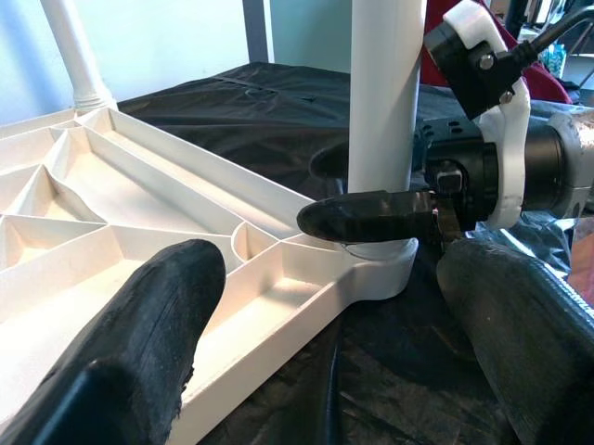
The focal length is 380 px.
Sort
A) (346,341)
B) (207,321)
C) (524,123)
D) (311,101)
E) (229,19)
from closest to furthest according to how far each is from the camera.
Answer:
(207,321) < (524,123) < (346,341) < (311,101) < (229,19)

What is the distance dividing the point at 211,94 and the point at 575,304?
632 mm

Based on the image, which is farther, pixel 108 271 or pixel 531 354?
pixel 108 271

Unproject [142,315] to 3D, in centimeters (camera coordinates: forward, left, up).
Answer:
(6.4, 2.7, -1.6)

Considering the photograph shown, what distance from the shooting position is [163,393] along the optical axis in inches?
2.66

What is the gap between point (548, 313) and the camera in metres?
0.07

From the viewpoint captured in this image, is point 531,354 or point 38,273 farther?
point 38,273

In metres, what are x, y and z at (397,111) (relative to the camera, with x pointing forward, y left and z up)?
(0.194, -0.048, 0.055)

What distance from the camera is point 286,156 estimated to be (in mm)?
417

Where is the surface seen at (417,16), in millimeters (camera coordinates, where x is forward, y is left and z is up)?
(172, -52, 93)

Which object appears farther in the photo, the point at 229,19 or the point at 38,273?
the point at 229,19

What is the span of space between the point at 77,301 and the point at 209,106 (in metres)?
0.40

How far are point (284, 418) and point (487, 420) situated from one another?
0.322ft

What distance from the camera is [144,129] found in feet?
1.36

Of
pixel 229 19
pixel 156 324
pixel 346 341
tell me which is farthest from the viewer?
pixel 229 19

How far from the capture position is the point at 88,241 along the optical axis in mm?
242

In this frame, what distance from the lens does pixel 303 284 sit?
24.2 cm

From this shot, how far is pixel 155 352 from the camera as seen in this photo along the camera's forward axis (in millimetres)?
64

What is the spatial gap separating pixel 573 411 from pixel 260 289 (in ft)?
0.61

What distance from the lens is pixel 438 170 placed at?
192 mm

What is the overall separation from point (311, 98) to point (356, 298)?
1.373ft

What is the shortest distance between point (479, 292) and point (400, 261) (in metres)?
0.14

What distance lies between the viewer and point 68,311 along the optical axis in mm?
230
